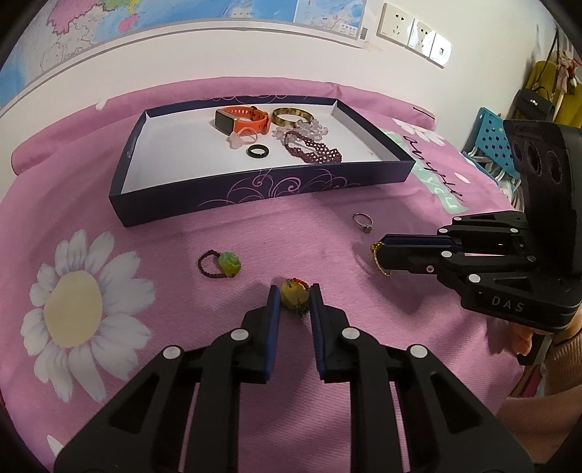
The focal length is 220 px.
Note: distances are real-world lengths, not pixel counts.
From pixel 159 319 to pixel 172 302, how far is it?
1.4 centimetres

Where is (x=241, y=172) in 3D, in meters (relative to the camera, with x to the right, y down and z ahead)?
(-0.036, -0.044, 0.150)

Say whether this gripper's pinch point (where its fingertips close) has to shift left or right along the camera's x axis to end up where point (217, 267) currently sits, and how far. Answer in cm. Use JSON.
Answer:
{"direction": "left", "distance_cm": 4.8}

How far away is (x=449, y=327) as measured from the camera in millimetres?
130

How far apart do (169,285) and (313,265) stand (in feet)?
0.313

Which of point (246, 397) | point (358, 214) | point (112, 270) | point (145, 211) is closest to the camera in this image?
point (246, 397)

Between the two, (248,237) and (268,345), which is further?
(248,237)

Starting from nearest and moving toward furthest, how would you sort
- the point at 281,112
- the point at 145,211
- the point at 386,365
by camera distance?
the point at 386,365 < the point at 145,211 < the point at 281,112

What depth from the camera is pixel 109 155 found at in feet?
0.615

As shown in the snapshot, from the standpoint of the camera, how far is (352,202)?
7.74 inches

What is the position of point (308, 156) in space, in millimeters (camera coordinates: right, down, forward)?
(16, -83, 227)

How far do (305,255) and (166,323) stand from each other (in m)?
0.100

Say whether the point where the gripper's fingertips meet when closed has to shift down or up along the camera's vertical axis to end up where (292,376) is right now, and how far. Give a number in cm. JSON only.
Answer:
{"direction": "down", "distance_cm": 4.0}

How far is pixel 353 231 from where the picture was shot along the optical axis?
175mm

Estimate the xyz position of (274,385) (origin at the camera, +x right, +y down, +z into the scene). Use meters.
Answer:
(-0.010, 0.078, 0.097)

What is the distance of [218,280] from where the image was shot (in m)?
0.130

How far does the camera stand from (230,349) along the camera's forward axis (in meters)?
0.069

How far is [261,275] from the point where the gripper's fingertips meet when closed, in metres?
0.023

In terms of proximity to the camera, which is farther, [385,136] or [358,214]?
[385,136]

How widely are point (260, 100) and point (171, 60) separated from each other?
17.8 centimetres

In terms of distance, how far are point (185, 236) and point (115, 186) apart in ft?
0.232

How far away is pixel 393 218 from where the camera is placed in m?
0.194

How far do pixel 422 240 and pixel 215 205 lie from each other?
152 millimetres

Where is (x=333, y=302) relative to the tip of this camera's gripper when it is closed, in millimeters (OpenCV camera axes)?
(26, 7, 4)

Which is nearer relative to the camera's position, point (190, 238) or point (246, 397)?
point (246, 397)

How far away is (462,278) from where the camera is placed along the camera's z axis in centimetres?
9.5

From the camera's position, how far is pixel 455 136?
1.960 feet
